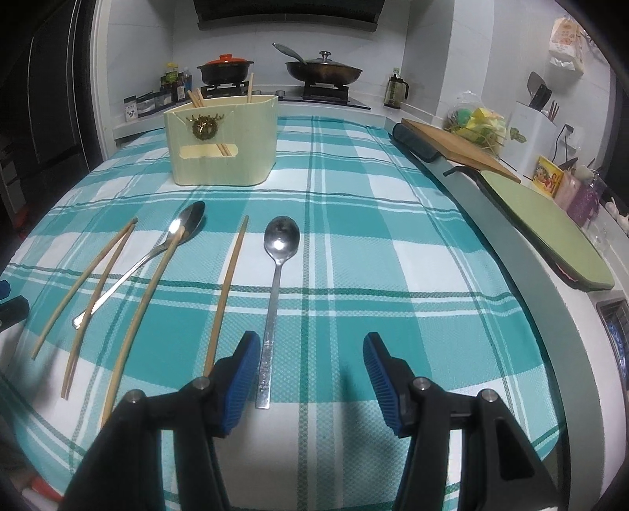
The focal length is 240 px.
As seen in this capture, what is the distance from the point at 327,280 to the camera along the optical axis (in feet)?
0.702

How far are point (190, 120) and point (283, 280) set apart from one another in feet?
0.830

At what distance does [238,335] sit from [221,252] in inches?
3.80

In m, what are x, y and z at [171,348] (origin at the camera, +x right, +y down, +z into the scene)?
(-0.104, 0.058, 0.153)

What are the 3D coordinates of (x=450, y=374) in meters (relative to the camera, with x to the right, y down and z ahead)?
(0.110, 0.080, 0.154)

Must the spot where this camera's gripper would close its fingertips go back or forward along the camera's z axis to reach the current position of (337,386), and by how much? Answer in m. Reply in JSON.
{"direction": "forward", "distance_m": 0.020}

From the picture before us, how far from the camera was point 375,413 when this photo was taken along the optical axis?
0.135 m

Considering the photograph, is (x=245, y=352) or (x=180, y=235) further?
(x=180, y=235)

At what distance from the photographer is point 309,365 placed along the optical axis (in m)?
0.159

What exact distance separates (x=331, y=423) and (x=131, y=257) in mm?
250

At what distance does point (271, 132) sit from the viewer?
32.0cm

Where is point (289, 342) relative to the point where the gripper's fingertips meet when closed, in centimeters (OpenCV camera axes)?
(-1.7, 1.5, 4.1)

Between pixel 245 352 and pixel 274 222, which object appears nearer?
pixel 245 352

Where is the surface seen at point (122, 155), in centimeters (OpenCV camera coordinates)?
(-52.6, -32.7, 46.4)

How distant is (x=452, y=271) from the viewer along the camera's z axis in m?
0.235

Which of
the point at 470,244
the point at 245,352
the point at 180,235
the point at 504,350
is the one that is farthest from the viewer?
the point at 470,244

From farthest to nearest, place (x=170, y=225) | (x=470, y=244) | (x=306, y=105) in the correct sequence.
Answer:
(x=306, y=105) → (x=470, y=244) → (x=170, y=225)

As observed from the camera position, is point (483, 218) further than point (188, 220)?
Yes

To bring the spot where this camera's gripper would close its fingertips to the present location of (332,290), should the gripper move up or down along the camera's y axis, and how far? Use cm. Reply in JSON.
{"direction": "up", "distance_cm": 2.1}

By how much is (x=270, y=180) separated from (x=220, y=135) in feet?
0.339

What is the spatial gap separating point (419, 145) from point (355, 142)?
16.1 cm

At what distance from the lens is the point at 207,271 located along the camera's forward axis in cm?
21.0

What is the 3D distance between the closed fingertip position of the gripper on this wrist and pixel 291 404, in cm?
5.1

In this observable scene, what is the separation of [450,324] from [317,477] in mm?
165

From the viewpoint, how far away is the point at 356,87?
3.239 feet

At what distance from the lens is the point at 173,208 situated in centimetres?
27.9

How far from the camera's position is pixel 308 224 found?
0.885ft
